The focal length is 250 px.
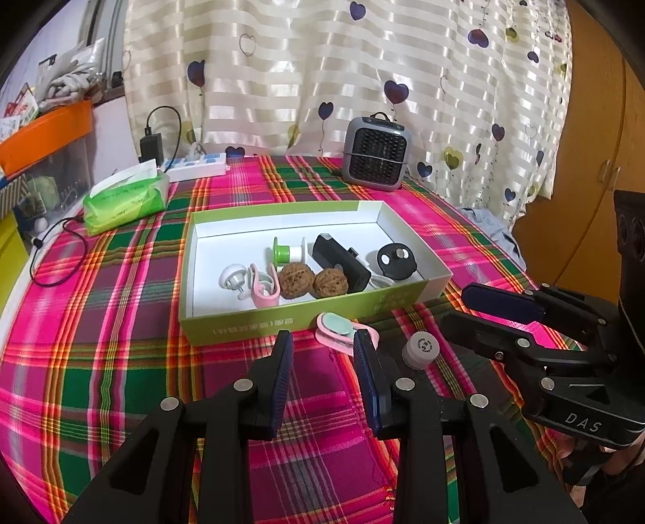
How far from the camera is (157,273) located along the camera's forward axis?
0.714 feet

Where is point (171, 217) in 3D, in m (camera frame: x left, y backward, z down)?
(0.209, -0.293, -0.078)

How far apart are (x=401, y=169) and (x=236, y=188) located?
29.7 centimetres

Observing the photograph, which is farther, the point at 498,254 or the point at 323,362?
the point at 498,254

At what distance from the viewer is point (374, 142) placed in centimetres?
39.1

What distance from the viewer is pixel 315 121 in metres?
0.489

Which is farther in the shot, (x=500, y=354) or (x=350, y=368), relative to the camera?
(x=350, y=368)

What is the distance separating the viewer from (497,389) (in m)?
0.168

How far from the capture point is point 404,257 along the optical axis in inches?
10.19

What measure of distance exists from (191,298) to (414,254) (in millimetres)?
241

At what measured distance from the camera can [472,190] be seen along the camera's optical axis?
770 mm

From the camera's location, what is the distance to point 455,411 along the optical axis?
0.066 metres

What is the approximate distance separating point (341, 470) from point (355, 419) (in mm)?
39

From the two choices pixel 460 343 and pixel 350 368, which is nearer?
pixel 460 343

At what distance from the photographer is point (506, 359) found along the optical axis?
0.293ft

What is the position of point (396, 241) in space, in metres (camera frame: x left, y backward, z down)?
(-0.095, -0.307, -0.041)

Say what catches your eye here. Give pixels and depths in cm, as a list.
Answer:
- green-and-white spool [288,251]: 22.9 cm
- white power strip [198,165]: 39.1 cm
- black block [341,262]: 23.3 cm
- green tissue pack [125,201]: 25.7 cm
- white knob [232,278]: 20.4 cm

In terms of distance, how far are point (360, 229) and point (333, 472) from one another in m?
0.277
